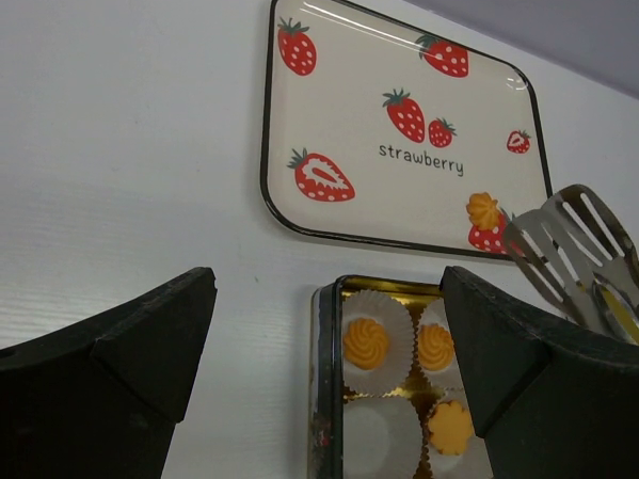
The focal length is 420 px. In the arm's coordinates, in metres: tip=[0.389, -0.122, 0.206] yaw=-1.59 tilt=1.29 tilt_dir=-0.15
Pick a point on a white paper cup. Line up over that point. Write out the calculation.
White paper cup: pixel (382, 435)
Where the gripper would land: (228, 335)
Offset right in the image ≈ 0.127 m
Offset up in the image ≈ -0.074 m
Image right, in the arm's axes = (cos(yaw), sin(yaw)) = (cos(-1.59), sin(-1.59)) = (-0.019, -1.000)
Image up, in the arm's axes = (-sin(yaw), cos(yaw)) = (1.000, -0.019)
Move = offset right × image right + offset up × image up = 0.127 × (-0.019, -1.000) + (-0.074) × (1.000, -0.019) = (-0.076, -0.126) m
Goal = tip + move = (0.389, -0.122) + (-0.076, -0.126) = (0.313, -0.248) m
Distance to move = √((-0.076)² + (-0.126)²) = 0.147 m
Lined up before moving (within 0.02 m)? 0.147 ≥ 0.02, so no
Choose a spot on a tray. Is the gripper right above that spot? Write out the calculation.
Tray: pixel (352, 174)
Where the gripper would land: (228, 335)
Offset right in the image ≈ 0.099 m
Offset up in the image ≈ 0.152 m
Image right, in the arm's axes = (cos(yaw), sin(yaw)) = (cos(-1.59), sin(-1.59)) = (-0.019, -1.000)
Image up, in the arm's axes = (-sin(yaw), cos(yaw)) = (1.000, -0.019)
Move = offset right × image right + offset up × image up = 0.099 × (-0.019, -1.000) + 0.152 × (1.000, -0.019) = (0.150, -0.102) m
Goal = tip + move = (0.389, -0.122) + (0.150, -0.102) = (0.539, -0.224) m
Distance to move = √(0.150² + (-0.102)²) = 0.181 m
Lined up (within 0.02 m)? 0.181 ≥ 0.02, so no
